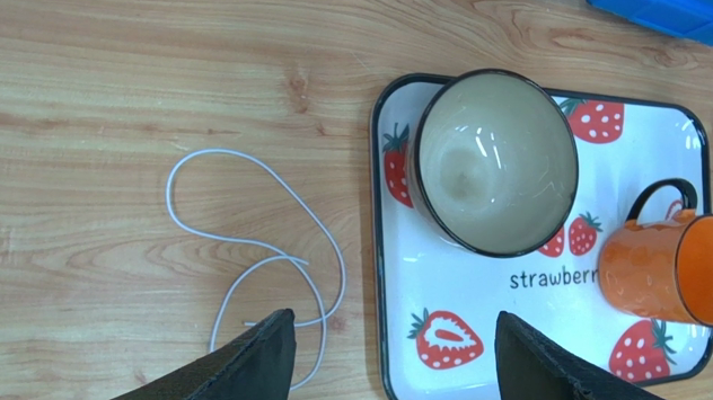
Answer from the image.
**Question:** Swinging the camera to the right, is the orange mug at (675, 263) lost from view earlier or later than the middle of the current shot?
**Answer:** later

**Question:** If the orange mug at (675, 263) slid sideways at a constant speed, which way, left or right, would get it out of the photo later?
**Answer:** left

